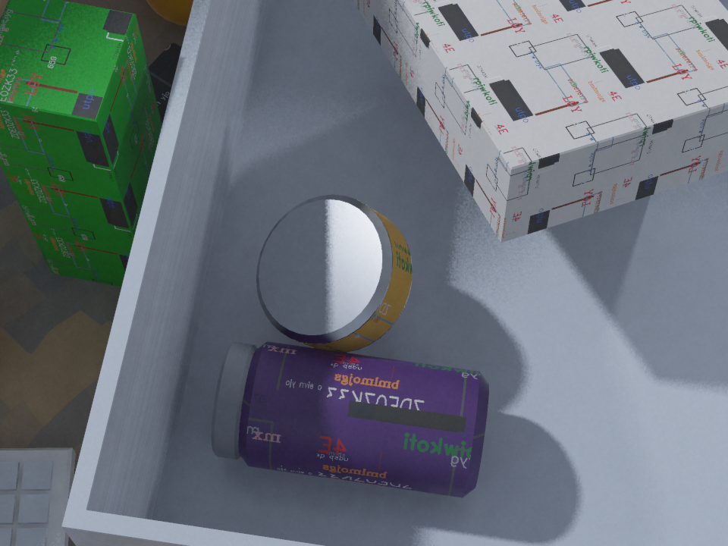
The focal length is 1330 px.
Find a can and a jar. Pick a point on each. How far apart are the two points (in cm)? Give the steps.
Can: pixel (334, 274), depth ≈ 72.7 cm
Jar: pixel (351, 417), depth ≈ 70.4 cm
Offset across the image ≈ 7.6 cm
Depth offset = 72.7 - 70.4 = 2.3 cm
Distance = sqrt(offset across the image^2 + depth offset^2) = sqrt(7.6^2 + 2.3^2) = 7.9 cm
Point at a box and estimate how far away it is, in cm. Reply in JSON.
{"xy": [76, 131], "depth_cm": 64.7}
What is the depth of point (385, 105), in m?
0.87
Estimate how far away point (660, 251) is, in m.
0.82
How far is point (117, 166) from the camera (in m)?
0.68
